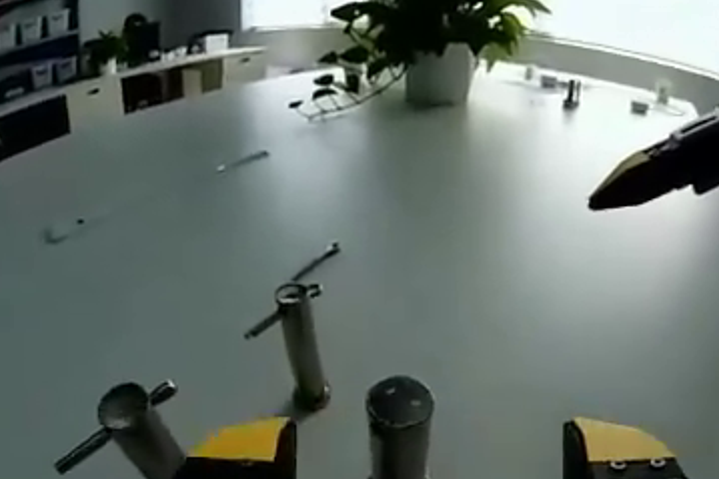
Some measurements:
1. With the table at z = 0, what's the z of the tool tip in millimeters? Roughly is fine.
~55 mm
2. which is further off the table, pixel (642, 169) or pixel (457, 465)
pixel (642, 169)
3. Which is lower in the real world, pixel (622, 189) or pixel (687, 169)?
pixel (622, 189)
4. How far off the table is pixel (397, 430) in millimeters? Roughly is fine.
~62 mm
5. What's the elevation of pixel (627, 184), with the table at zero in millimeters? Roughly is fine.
~85 mm
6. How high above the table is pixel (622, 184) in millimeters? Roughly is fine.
~84 mm
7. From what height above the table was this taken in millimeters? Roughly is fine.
~162 mm
